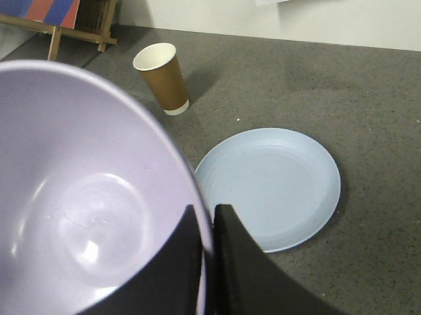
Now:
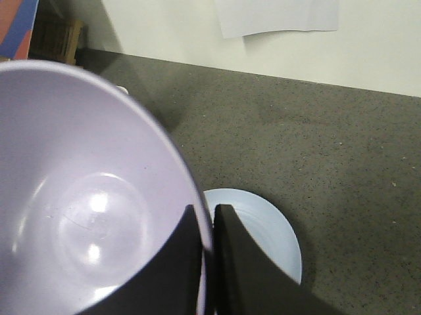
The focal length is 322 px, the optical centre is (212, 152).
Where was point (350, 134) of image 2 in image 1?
[376, 86]
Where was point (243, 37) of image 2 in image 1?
[277, 4]
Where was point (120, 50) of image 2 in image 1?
[152, 25]
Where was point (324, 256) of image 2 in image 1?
[358, 179]
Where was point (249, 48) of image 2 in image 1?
[280, 15]
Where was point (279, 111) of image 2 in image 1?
[309, 70]
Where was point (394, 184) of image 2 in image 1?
[418, 123]
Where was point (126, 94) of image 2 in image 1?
moved
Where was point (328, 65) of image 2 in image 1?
[355, 28]
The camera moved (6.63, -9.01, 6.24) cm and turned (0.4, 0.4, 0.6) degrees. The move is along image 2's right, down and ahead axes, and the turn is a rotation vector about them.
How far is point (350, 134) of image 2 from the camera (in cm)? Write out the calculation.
Same point in image 1: (376, 86)
Lens distortion: small
Without the rotation = (376, 86) rotated by (-0.4, -0.4, -0.6) degrees = (372, 87)
Shift in y = 87 - 134 = -47 px
Pixels from centre = 87 - 152 = -65 px
Depth = (focal length · move down - pixels from centre · move ahead) / shift = (322 · (-9.01) - (-65) · 6.24) / (-47) = (-2901.22 - (-405.6)) / (-47) = -2495.62 / (-47) = 53.1 cm
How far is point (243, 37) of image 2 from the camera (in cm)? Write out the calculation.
Same point in image 1: (277, 4)
Lens distortion: small
Without the rotation = (277, 4) rotated by (-0.4, -0.4, -0.6) degrees = (273, 6)
Shift in y = 6 - 37 = -31 px
Pixels from centre = 6 - 152 = -146 px
Depth = (focal length · move down - pixels from centre · move ahead) / shift = (322 · (-9.01) - (-146) · 6.24) / (-31) = (-2901.22 - (-911.04)) / (-31) = -1990.18 / (-31) = 64.2 cm
